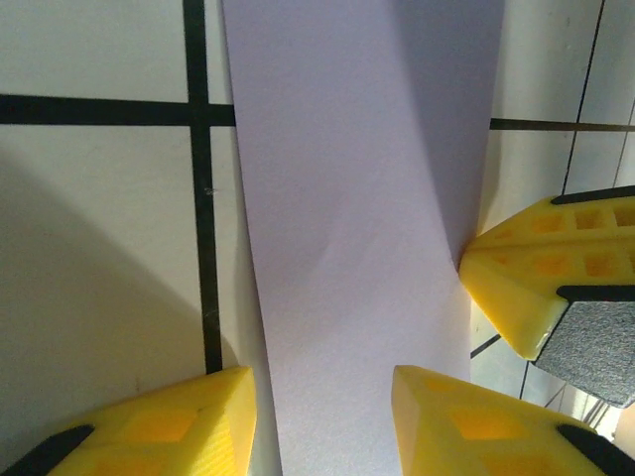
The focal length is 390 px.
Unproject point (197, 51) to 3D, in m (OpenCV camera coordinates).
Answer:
(-0.020, -0.033, 0.068)

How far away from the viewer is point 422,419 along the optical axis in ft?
0.230

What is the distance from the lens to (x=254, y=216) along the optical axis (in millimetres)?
84

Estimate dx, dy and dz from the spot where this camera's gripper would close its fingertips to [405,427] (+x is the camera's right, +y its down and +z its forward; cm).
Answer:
(1.8, 0.6, -1.1)

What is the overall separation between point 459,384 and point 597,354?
70 mm

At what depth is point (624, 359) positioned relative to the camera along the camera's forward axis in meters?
0.116

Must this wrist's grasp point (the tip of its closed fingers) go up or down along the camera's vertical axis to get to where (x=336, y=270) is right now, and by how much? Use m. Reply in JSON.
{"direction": "up", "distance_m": 0.026}

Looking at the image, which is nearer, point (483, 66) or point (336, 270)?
point (336, 270)

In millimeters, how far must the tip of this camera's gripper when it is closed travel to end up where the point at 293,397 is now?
16

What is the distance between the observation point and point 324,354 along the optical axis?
0.110 m

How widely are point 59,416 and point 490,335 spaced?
17.5 centimetres

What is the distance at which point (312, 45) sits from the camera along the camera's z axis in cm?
8.3

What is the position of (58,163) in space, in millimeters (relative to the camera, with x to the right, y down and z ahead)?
(-39, -12, 58)

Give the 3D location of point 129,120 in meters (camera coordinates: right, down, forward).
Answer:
(-0.030, -0.020, 0.064)

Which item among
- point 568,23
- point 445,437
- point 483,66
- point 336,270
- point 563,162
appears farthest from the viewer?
point 563,162

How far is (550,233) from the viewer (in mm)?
131

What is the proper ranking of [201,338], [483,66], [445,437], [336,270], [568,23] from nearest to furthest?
[445,437]
[201,338]
[336,270]
[483,66]
[568,23]

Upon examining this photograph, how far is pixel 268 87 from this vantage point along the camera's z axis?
0.257 ft

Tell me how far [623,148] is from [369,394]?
0.259 metres

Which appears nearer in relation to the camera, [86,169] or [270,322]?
[86,169]

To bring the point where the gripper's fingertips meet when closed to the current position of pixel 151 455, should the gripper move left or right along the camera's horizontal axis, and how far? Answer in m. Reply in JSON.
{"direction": "left", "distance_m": 0.026}

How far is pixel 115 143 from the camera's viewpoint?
63mm

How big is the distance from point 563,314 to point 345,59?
95 millimetres

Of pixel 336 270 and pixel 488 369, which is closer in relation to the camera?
pixel 336 270

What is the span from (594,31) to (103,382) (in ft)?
0.772

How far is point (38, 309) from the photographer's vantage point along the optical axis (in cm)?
6.1

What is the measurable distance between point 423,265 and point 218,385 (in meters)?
0.080
